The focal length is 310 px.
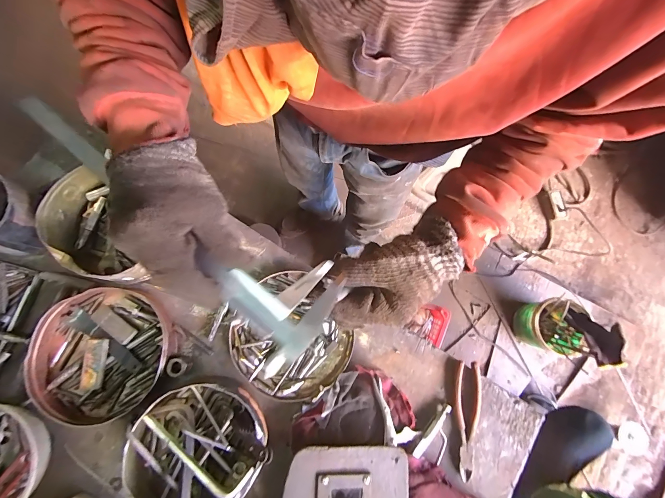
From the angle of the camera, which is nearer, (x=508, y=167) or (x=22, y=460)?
(x=508, y=167)

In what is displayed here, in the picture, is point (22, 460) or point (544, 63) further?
point (22, 460)

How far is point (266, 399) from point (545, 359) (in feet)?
3.77

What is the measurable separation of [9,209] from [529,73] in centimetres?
64.8

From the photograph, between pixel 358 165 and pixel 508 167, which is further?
pixel 358 165

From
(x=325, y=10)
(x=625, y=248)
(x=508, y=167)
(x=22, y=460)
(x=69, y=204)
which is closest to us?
(x=325, y=10)

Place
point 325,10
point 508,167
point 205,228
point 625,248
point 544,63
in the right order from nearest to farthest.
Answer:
point 325,10 < point 544,63 < point 205,228 < point 508,167 < point 625,248

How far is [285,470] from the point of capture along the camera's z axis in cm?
47.1

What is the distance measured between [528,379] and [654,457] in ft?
1.50

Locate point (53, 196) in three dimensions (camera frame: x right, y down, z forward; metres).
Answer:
(-0.435, -0.081, 0.480)

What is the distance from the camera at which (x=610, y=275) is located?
1231mm

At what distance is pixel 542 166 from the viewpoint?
29.9cm

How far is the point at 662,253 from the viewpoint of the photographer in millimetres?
1234

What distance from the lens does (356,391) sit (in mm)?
497

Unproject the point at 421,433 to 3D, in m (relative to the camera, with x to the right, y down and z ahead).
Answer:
(0.141, 0.291, 0.484)

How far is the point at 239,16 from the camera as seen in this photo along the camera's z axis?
184mm

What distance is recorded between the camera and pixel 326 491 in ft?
1.44

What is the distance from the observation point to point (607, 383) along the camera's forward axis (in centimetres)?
111.9

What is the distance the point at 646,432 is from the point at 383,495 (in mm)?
1228

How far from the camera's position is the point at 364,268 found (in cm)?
30.4

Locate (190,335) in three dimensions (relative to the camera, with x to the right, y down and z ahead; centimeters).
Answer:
(-23.8, 14.5, 51.7)

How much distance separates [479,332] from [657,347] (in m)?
0.65

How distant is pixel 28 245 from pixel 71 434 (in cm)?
30.1
